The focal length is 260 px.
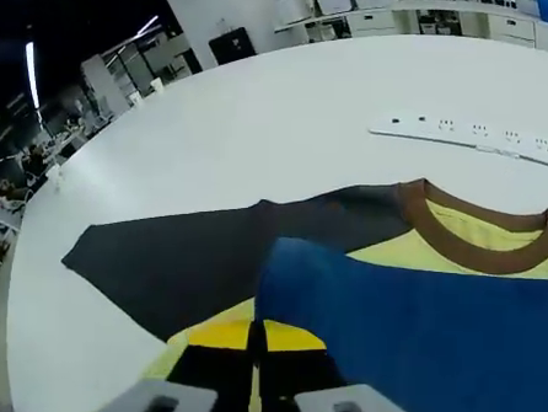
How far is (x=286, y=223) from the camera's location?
0.208 metres

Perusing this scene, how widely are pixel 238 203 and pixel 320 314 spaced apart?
0.147 m

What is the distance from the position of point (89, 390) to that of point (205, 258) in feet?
0.546

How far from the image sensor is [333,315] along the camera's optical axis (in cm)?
13.5

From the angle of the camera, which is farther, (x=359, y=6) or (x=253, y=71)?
(x=359, y=6)

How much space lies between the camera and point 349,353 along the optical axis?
11.7 cm

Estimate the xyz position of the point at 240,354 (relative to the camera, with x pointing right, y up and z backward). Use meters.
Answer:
(-0.011, -0.052, -0.080)

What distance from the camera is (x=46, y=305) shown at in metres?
0.233

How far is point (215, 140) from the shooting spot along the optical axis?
396 mm

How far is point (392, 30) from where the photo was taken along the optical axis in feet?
4.831

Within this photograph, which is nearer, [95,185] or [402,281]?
[402,281]

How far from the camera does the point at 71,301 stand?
224 millimetres

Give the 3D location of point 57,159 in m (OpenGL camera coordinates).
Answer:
(-3.816, 0.810, -3.346)

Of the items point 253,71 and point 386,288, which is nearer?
point 386,288

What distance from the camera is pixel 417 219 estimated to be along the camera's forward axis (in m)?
0.163

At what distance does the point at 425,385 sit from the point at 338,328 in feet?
0.198

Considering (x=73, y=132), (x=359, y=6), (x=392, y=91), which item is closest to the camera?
(x=392, y=91)

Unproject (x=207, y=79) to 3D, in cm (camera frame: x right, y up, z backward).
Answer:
(-25.9, 50.5, -91.9)

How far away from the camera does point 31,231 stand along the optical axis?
19.22 inches

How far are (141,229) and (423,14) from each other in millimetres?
4859

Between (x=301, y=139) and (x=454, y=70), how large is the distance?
12.80 inches

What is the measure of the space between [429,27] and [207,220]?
15.681ft

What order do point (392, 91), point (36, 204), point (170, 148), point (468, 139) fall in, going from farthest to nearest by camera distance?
point (36, 204) > point (170, 148) > point (392, 91) > point (468, 139)
